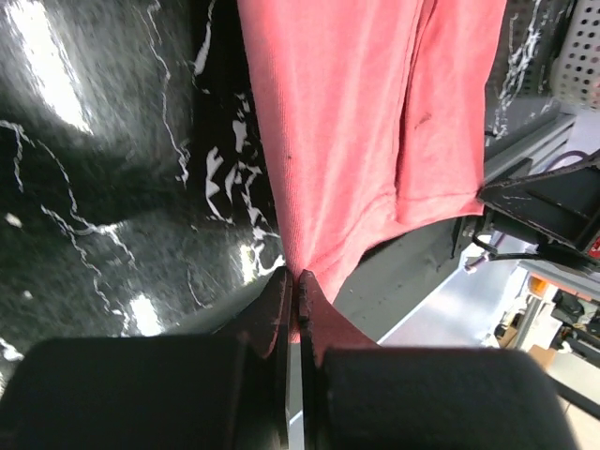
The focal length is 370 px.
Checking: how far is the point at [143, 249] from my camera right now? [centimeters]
Looks like 16 cm.
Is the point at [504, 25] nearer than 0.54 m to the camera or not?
Yes
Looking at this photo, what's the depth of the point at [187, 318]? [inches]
About 8 in from the camera.
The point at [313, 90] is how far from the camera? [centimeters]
Somewhere near 17 cm.
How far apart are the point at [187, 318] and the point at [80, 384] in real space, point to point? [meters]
Approximately 0.17 m.
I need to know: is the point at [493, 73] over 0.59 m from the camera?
No
